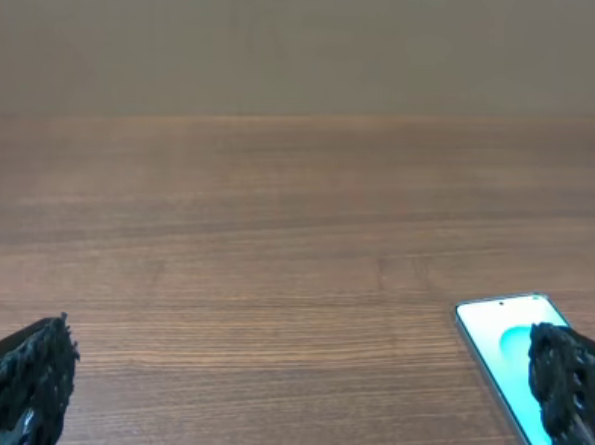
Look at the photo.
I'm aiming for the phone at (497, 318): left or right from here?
I'm going with right.
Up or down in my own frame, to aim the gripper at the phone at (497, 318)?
It's down.
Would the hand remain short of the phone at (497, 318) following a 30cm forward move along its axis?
no
